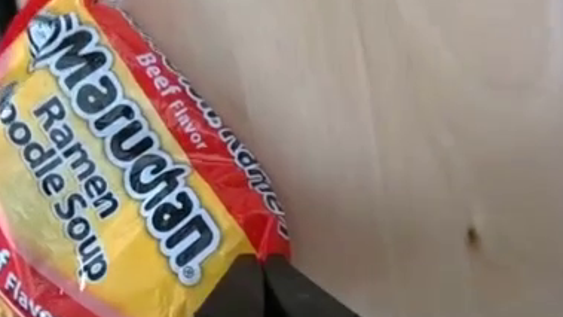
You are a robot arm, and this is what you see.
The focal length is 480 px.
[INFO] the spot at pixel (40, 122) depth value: 12.9cm.
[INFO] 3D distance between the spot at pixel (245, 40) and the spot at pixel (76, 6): 5.0cm.
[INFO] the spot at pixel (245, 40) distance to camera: 14.8cm.
